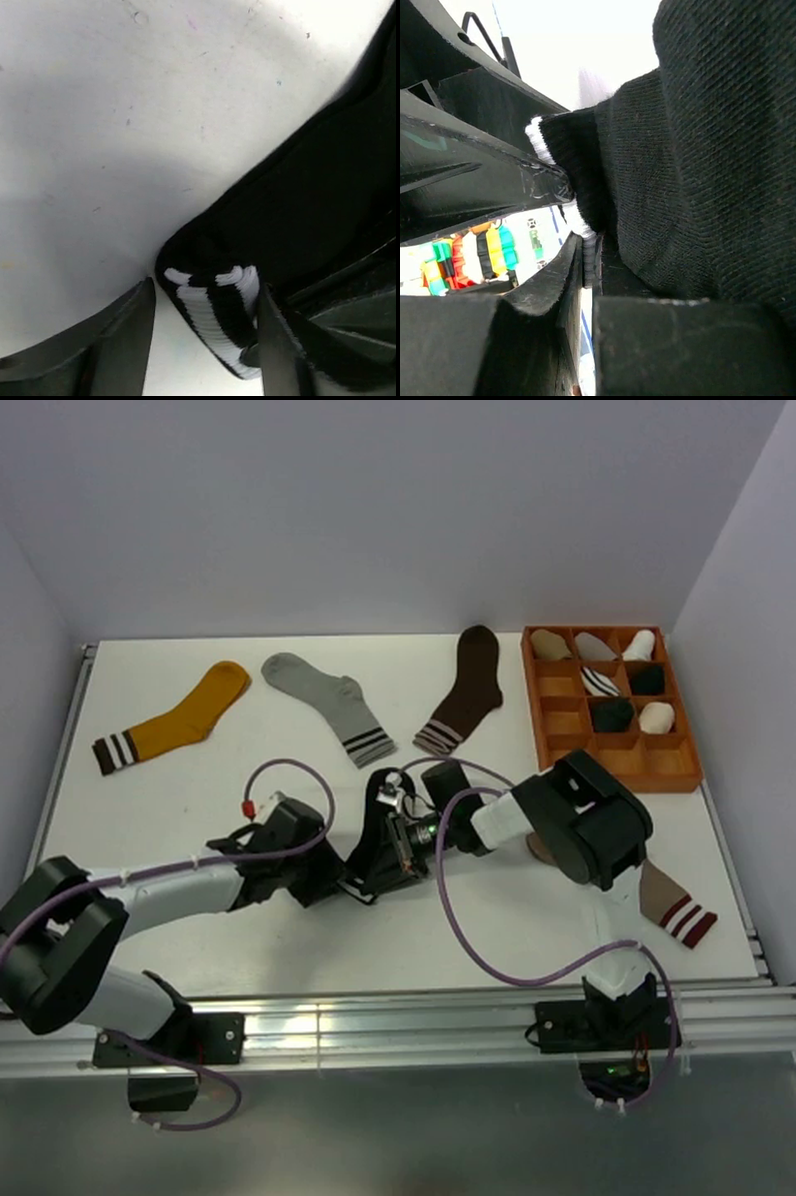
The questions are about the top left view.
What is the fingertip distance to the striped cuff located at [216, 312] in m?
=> 0.009 meters
